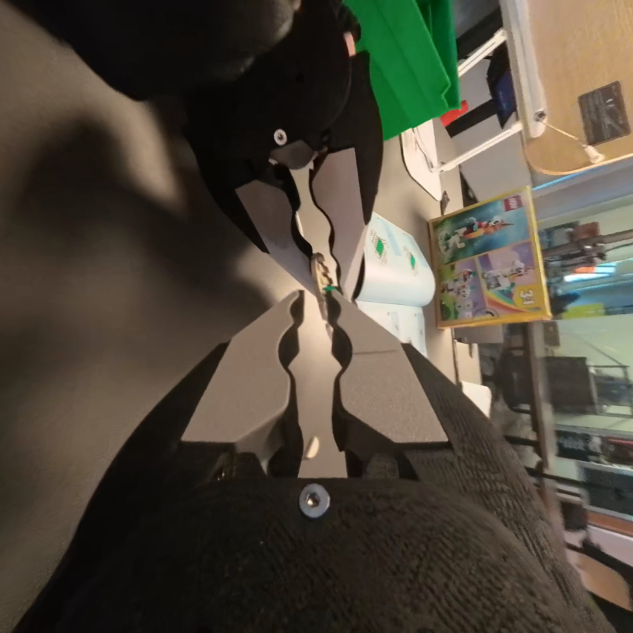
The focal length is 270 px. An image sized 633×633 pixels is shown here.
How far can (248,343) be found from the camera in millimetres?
96

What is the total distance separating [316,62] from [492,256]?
0.393m

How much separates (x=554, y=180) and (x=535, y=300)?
5.210 metres

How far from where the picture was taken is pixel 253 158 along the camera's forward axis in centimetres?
13.2

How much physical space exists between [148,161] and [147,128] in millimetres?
20

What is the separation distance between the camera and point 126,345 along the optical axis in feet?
0.437

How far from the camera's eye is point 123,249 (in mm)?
137

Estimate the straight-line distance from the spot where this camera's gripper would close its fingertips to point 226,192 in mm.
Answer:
72

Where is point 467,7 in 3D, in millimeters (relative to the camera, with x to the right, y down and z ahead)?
(1043, -2134, 1836)

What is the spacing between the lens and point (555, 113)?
0.360 m

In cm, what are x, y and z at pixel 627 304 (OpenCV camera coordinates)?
(542.6, -20.4, 463.7)

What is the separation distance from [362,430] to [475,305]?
1.347 ft

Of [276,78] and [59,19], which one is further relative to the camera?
[276,78]

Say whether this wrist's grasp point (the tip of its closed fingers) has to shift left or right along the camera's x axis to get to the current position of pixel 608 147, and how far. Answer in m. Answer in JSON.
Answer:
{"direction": "right", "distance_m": 0.374}

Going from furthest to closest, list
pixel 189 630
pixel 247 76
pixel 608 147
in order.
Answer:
1. pixel 608 147
2. pixel 247 76
3. pixel 189 630

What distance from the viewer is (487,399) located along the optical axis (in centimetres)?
58.2

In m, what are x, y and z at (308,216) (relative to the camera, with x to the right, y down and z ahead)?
(-0.008, -0.092, 0.244)

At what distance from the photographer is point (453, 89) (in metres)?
0.308

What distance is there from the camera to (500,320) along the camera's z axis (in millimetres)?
383

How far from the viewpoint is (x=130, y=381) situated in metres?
0.132

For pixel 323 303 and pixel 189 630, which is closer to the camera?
pixel 189 630

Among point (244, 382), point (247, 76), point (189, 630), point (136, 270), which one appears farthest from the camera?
point (136, 270)

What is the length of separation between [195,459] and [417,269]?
350mm

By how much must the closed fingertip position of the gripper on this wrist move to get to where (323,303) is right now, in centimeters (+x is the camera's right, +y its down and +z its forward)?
(0.5, 0.6, 0.6)

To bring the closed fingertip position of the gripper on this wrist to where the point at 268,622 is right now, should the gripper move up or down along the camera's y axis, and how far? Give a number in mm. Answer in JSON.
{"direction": "down", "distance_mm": 57}

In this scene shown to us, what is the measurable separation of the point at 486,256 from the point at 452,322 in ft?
0.359
